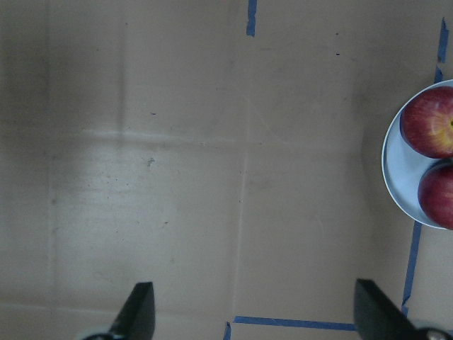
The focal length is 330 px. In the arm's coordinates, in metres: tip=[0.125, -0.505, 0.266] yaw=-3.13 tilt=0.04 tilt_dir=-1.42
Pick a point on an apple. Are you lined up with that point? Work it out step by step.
Apple: pixel (427, 117)
Where the gripper would land: (240, 202)
Gap right in the picture: about 0.197 m
Gap up in the picture: about 0.098 m
Picture right, in the arm's axes = (cos(yaw), sin(yaw)) = (cos(-3.13), sin(-3.13)) = (-1.000, -0.012)
Picture up, in the arm's axes = (-sin(yaw), cos(yaw)) = (0.012, -1.000)
Move = gap right * picture right + gap up * picture up = 0.197 * (-1.000, -0.012) + 0.098 * (0.012, -1.000) = (-0.196, -0.100) m
Goal = tip + move = (0.125, -0.505) + (-0.196, -0.100) = (-0.071, -0.605) m
Length of the move = sqrt((-0.196)^2 + (-0.100)^2) = 0.220 m
Lined up (within 0.02 m)? 0.220 >= 0.02, so no
